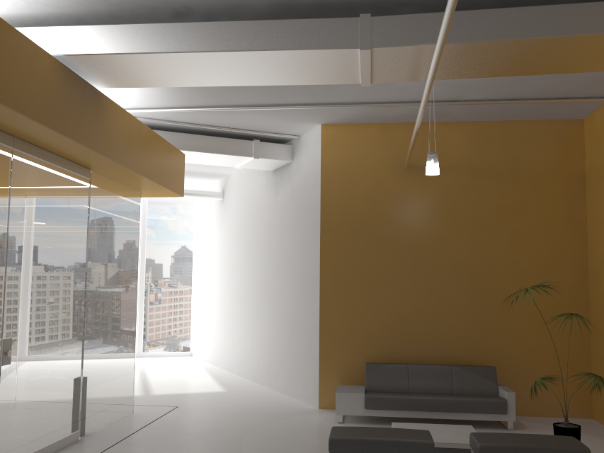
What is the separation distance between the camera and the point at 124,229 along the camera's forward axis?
8862 millimetres

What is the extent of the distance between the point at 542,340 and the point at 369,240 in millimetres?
2966

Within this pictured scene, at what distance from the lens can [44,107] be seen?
570cm

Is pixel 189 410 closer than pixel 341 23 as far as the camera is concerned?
No

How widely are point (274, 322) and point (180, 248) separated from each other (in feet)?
21.0

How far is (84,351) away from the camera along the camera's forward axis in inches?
299

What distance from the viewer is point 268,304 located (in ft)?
39.0

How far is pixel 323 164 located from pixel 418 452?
5.24m

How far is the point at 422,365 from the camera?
30.4 feet

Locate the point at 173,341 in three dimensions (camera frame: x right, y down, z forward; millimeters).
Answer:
(-3484, 3110, 16882)

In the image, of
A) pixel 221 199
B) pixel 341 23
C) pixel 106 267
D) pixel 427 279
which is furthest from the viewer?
pixel 221 199

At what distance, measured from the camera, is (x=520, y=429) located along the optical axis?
848 centimetres

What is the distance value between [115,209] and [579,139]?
6984mm

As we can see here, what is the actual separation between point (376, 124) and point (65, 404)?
6102 mm

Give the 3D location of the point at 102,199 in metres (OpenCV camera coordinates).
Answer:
(-2.59, -0.35, 8.11)

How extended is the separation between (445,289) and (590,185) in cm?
262

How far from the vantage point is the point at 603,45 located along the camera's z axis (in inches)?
226

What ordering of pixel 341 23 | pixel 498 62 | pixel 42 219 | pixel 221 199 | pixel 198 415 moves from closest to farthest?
pixel 341 23 → pixel 498 62 → pixel 42 219 → pixel 198 415 → pixel 221 199

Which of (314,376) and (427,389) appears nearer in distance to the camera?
(427,389)

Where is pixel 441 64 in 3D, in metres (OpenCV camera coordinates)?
(1.36, -1.57, 6.15)

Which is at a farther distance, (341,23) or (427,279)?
(427,279)

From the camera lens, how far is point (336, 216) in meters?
9.98

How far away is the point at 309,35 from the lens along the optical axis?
577cm
